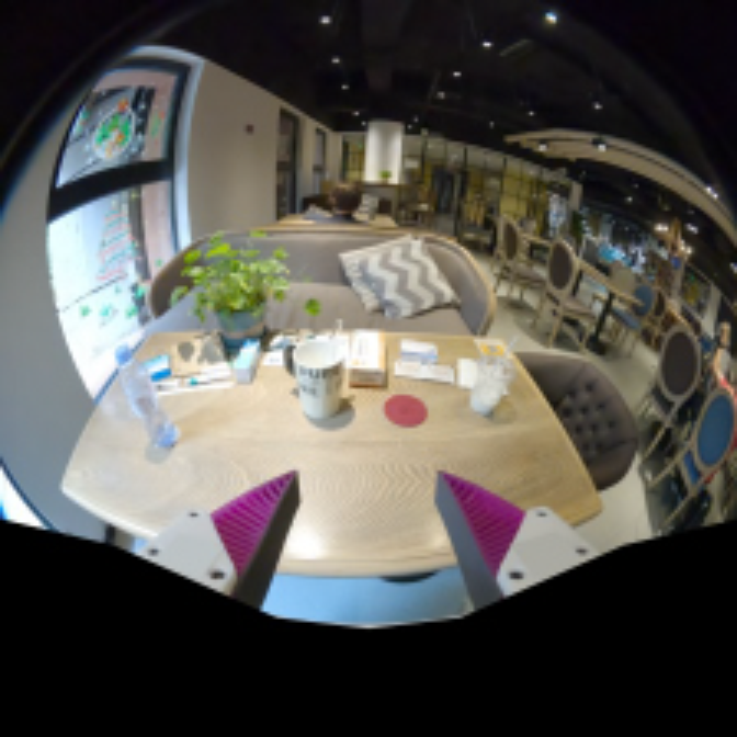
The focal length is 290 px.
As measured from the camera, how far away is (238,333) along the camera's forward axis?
67.1 cm

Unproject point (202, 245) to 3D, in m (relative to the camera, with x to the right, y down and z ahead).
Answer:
(-1.067, -0.774, 1.475)

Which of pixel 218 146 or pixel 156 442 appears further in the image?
pixel 218 146

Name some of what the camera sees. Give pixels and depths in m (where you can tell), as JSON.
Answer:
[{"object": "clear water bottle", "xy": [152, 409]}, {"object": "potted green plant", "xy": [235, 291], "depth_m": 0.586}, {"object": "patterned cushion", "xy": [399, 274], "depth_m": 1.382}, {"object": "pale mug", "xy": [320, 380], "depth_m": 0.482}, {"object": "small clear glass", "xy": [488, 386]}, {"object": "round wooden table", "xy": [347, 478], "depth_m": 0.446}]

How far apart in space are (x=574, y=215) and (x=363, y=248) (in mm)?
6077

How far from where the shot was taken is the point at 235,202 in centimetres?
211.1

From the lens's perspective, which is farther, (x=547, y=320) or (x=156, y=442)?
(x=547, y=320)

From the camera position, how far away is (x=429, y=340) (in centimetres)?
80.8

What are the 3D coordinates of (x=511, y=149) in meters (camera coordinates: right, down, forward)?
(3.006, -4.622, 4.145)

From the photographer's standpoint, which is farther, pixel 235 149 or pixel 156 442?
pixel 235 149

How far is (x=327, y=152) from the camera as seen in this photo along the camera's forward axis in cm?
481.3

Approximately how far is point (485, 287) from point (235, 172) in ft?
7.71

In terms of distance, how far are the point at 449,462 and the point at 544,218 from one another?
7208mm

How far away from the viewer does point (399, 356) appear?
73.5cm

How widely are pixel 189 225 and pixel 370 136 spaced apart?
4.22 m

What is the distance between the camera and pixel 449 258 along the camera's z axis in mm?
1496

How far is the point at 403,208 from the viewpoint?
486.7cm

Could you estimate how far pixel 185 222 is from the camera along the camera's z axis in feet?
4.83
